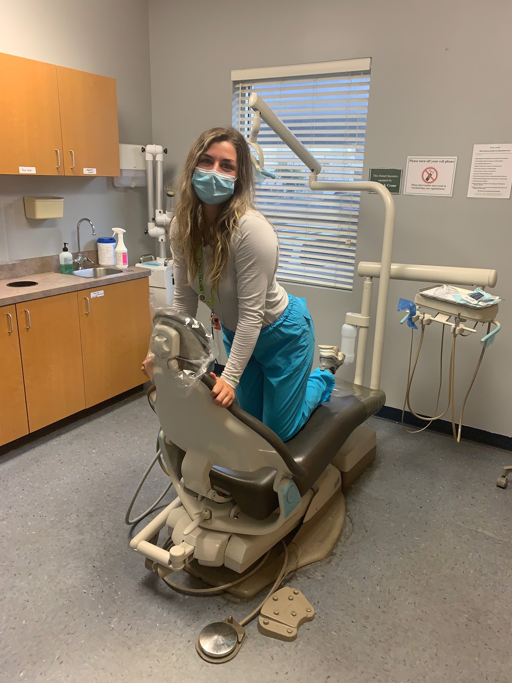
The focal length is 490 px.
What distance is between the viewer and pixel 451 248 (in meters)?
2.59

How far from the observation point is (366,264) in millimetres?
2441

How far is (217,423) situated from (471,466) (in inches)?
67.2

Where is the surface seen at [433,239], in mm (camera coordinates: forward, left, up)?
(2633, -956, 551)

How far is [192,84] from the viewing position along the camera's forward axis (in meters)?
3.24

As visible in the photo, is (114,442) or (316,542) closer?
(316,542)

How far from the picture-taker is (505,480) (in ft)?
7.64

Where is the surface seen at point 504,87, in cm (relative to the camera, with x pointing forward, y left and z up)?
(231, -118, 120)

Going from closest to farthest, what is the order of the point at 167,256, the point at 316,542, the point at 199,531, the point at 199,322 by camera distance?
the point at 199,322 → the point at 199,531 → the point at 316,542 → the point at 167,256

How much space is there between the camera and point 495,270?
2.14 m

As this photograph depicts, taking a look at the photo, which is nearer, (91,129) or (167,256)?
(91,129)

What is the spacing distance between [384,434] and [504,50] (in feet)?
6.62

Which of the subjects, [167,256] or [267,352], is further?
[167,256]

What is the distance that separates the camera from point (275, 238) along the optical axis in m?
1.51

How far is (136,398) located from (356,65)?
235 centimetres

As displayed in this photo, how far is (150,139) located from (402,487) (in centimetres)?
286

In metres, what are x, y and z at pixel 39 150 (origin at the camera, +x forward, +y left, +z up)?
(2.54, 1.13, 1.00)

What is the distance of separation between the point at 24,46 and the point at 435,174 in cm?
228

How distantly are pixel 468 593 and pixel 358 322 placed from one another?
127cm

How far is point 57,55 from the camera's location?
2.78m

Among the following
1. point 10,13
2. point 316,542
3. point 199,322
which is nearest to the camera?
point 199,322

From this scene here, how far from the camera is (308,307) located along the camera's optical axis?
10.4 ft

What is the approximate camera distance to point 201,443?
1.45 metres
